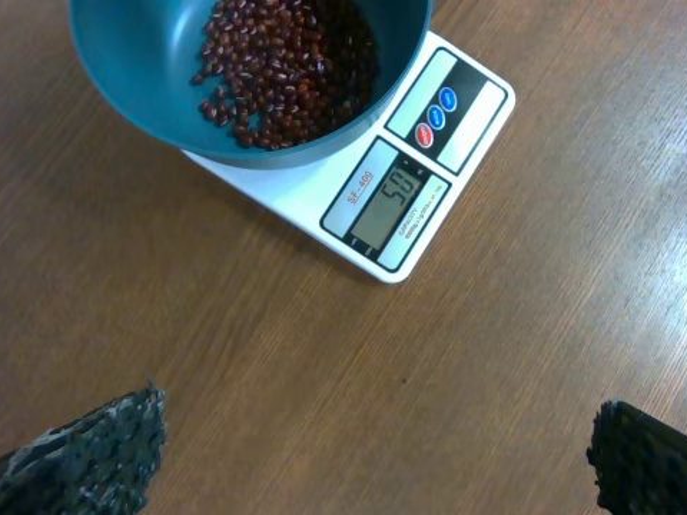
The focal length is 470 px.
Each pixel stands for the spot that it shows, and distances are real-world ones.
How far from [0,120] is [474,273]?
334 mm

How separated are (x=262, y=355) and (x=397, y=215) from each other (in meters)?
0.120

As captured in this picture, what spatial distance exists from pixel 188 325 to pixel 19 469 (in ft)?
0.785

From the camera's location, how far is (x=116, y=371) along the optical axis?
0.984 ft

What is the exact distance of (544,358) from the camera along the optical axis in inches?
11.02

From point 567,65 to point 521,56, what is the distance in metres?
0.033

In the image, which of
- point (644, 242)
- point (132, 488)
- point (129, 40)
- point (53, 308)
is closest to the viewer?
point (132, 488)

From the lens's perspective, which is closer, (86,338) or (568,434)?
(568,434)

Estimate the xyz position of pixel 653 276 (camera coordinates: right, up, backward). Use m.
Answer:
(0.201, -0.012, -0.282)

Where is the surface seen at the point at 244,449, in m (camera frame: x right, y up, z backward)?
(-0.059, -0.116, -0.286)

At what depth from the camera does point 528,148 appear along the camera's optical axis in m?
0.302

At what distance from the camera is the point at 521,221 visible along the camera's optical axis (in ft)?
0.967

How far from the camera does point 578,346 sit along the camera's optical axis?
279 mm

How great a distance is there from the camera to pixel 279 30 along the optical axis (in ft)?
0.909

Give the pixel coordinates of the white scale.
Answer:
(407,200)

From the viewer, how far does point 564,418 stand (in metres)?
0.273

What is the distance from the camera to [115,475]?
8.5 centimetres

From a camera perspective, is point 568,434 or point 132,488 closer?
point 132,488
